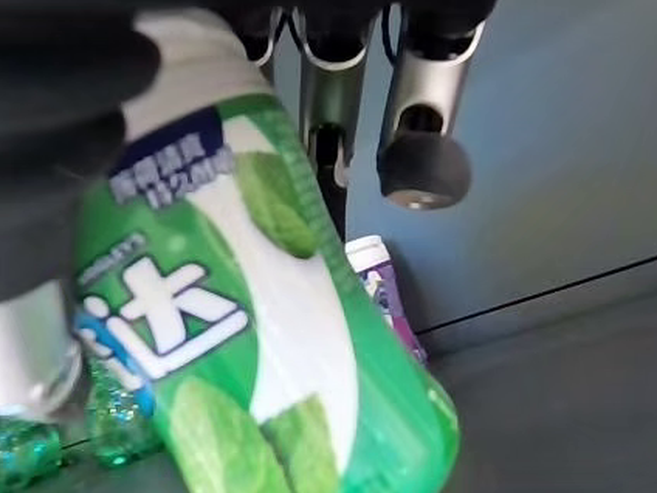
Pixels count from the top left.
[request] Point (614,5) vs point (141,214): how much deeper into the scene is the first?
[reply] Approximately 0.172 m.
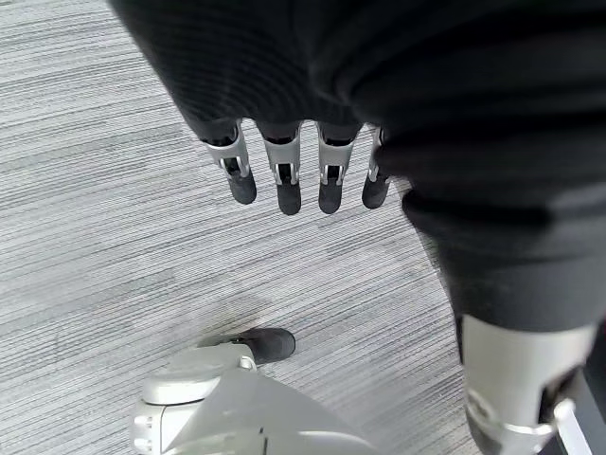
[request] Point (194,318) vs point (208,371): how much deeper into the scene is the first?
[reply] Approximately 0.234 m.
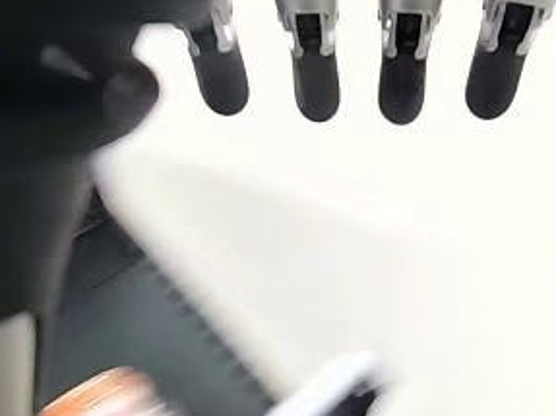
[request] Point (415,225) vs point (498,62): how much deeper into the scene is the first?
[reply] Approximately 0.632 m.
